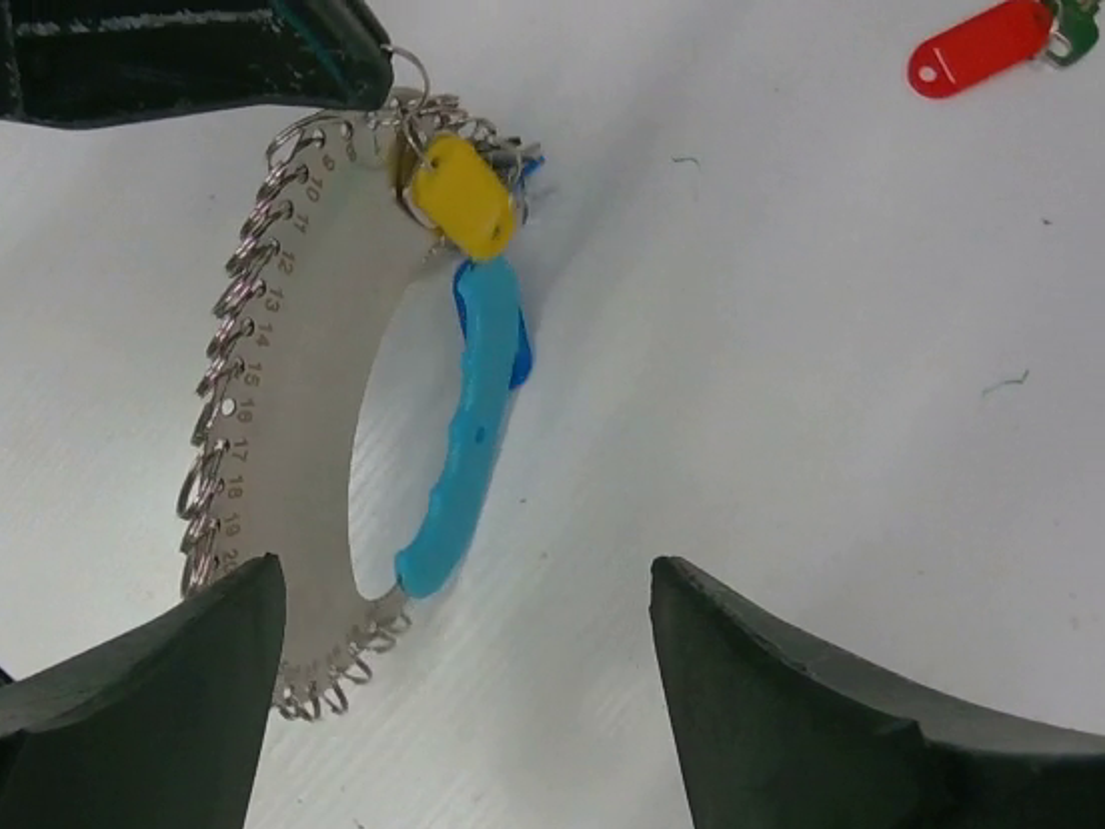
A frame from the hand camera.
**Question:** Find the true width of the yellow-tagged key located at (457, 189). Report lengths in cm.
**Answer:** Best guess: 2 cm.

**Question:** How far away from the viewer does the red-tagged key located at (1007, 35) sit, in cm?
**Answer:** I'd say 27 cm.

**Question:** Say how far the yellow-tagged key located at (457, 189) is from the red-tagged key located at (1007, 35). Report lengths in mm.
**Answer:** Estimated: 212 mm.

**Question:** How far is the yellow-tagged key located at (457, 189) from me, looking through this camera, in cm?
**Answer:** Roughly 21 cm from the viewpoint.

